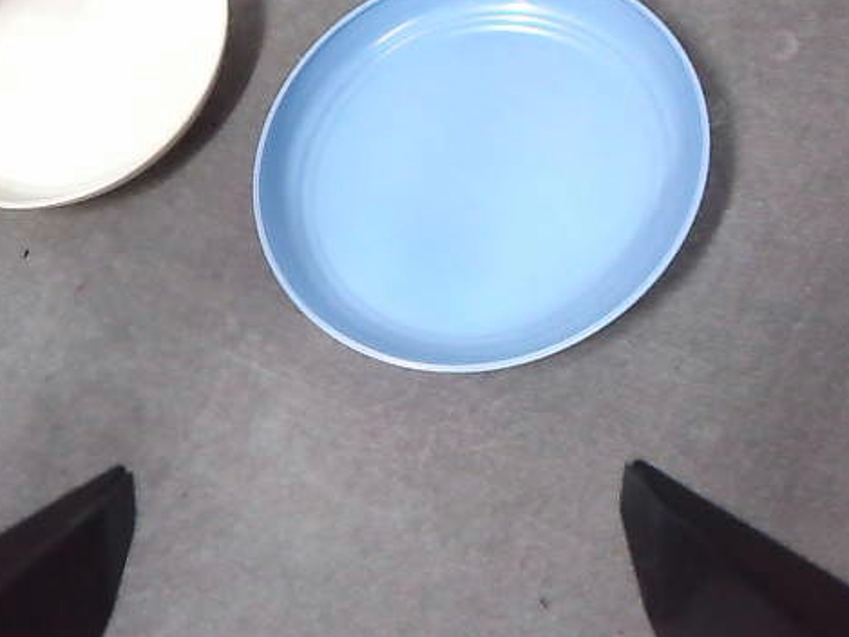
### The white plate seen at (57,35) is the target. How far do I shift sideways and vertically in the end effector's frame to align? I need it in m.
0.188 m to the left, 0.040 m up

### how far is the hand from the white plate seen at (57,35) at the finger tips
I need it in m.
0.442 m

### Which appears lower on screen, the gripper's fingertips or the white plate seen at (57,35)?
the gripper's fingertips

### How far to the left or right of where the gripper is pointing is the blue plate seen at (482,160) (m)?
0.048 m to the right

